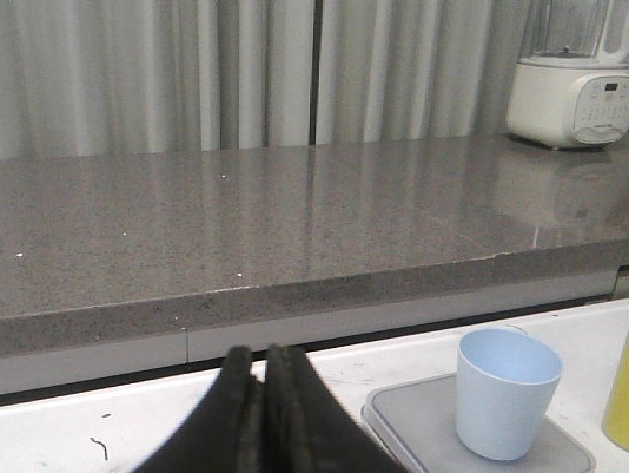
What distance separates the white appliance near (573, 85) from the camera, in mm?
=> About 1152 millimetres.
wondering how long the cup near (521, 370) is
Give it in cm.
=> About 10.2 centimetres.
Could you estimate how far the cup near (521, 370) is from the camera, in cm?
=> About 46.2 centimetres.
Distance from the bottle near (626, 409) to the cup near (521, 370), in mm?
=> About 136 millimetres.
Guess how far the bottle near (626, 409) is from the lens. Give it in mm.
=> About 516 millimetres.
